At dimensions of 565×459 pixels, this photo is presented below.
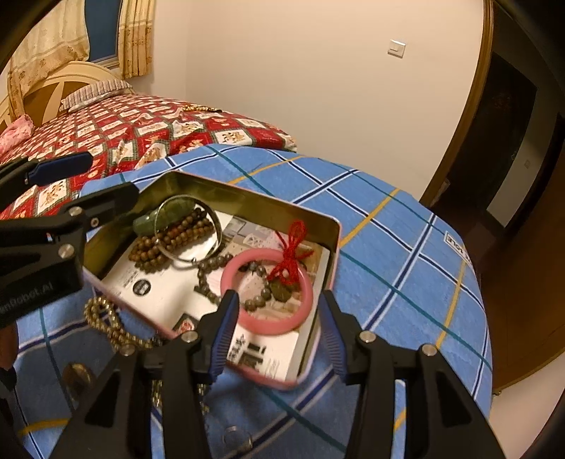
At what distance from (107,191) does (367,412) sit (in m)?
0.14

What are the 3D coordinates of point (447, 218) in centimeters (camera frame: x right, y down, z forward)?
(170.2, -22.6, 164.7)

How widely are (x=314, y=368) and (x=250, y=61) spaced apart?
69.74 inches

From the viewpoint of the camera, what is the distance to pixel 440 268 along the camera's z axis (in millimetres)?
217

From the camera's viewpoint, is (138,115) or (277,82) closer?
(138,115)

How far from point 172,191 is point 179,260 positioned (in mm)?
100

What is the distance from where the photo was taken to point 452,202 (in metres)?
1.70

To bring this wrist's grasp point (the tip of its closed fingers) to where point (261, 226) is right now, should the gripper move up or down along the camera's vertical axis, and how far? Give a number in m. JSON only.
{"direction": "up", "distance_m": 0.052}

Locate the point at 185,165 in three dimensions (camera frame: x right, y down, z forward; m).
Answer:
(-0.132, -0.110, 0.284)

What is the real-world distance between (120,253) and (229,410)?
0.574ft

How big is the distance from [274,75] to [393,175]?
1.02m

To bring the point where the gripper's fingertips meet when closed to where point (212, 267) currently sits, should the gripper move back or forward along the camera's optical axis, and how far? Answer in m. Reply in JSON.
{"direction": "forward", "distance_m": 0.057}

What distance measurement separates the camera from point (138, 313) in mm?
109

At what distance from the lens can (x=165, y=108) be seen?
59.5cm

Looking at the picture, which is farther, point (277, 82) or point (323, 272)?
point (277, 82)

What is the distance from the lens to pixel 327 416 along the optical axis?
0.11 m

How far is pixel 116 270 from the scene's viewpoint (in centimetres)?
16.7

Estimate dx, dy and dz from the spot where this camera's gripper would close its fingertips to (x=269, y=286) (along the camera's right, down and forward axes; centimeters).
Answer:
(-0.7, 0.1, 4.8)

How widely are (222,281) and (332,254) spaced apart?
100 mm

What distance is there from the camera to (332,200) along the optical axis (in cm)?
28.0

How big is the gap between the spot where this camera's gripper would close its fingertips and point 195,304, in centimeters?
7.8

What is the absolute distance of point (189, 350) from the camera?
68mm

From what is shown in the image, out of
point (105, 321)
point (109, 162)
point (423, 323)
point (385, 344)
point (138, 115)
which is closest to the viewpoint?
point (385, 344)

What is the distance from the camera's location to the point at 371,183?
1.052ft

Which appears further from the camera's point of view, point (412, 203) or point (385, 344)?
point (412, 203)

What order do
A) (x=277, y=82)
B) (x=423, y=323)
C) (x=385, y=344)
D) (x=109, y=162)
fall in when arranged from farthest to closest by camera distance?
(x=277, y=82) > (x=109, y=162) > (x=423, y=323) > (x=385, y=344)

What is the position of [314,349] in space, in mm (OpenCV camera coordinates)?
(22, 62, 110)
